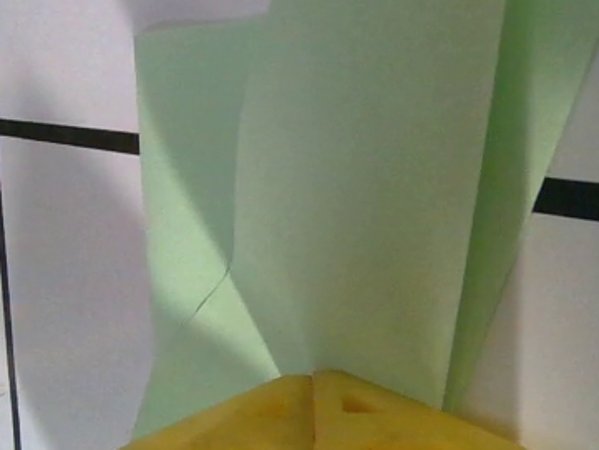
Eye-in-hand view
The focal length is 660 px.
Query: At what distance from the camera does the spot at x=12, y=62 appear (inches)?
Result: 5.6 inches
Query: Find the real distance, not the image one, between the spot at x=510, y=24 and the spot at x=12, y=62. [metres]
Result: 0.115 metres
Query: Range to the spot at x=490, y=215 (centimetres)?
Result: 7.5 centimetres
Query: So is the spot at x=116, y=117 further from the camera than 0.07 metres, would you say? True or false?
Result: true
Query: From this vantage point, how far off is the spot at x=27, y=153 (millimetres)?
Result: 145 millimetres
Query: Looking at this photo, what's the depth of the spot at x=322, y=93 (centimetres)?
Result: 8.4 centimetres
